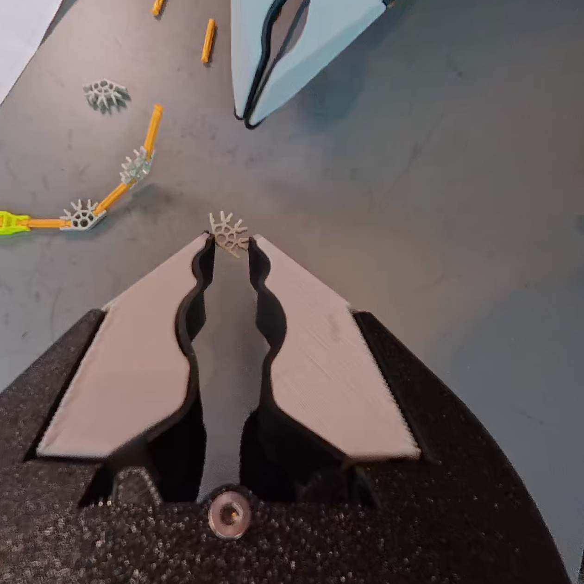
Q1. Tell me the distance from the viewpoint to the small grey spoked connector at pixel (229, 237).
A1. Depth: 0.150 meters.

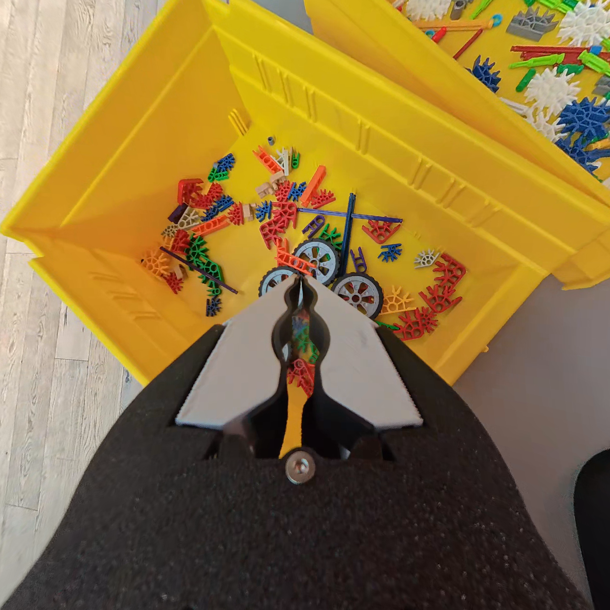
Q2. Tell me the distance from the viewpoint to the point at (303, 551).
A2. Depth: 0.041 meters.

